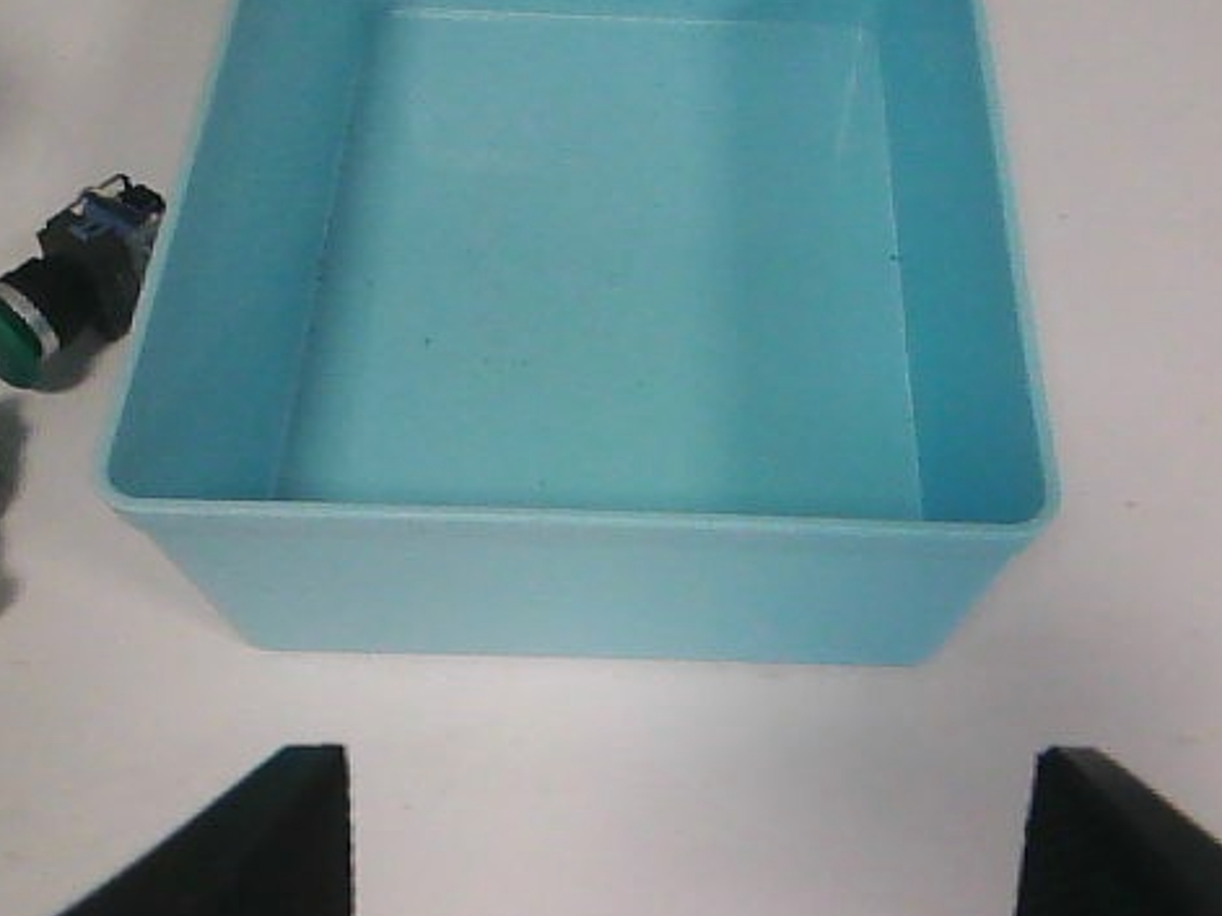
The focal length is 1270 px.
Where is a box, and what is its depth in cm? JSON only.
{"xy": [582, 325], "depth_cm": 46.2}
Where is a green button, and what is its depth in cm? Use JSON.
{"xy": [6, 346], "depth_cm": 41.9}
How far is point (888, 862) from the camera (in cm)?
37.6
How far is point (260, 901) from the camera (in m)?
0.093
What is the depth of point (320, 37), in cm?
47.1
